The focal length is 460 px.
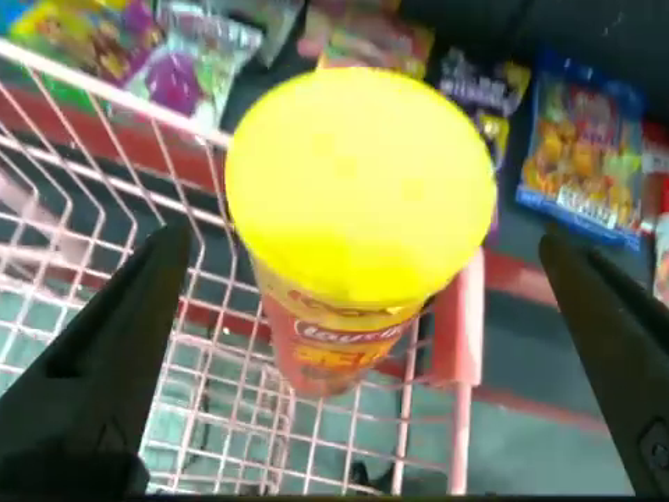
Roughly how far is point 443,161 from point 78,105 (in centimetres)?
41.9

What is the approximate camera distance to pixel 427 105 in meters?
0.134

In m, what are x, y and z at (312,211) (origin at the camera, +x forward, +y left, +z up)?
(0.121, 0.006, 0.010)

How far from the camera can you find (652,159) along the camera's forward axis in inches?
23.46

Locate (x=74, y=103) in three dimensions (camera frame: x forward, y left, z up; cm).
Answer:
(42.8, 24.4, 13.8)

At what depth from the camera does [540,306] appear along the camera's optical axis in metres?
0.551

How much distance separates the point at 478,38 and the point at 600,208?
26.4 centimetres

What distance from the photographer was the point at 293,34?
1.775 ft

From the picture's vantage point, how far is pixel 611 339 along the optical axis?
3.78 inches

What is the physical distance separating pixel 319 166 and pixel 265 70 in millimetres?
439

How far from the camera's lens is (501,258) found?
50.0 cm

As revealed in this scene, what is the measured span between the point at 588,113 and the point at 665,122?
0.630 ft

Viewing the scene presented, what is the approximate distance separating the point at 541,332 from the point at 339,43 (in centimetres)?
42.9

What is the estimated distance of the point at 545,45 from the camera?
1.919 ft

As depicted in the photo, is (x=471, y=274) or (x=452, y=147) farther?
(x=471, y=274)

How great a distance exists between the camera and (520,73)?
579mm

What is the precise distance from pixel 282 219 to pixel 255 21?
50.0cm

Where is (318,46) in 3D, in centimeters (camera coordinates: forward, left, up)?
(53.2, 1.8, 23.7)

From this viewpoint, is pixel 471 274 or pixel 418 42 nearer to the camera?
pixel 471 274

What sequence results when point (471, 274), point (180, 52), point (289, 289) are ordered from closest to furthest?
point (289, 289) → point (471, 274) → point (180, 52)

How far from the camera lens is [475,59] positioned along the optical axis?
0.588 metres

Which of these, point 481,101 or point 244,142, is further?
point 481,101

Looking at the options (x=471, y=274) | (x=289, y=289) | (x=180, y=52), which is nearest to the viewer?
(x=289, y=289)
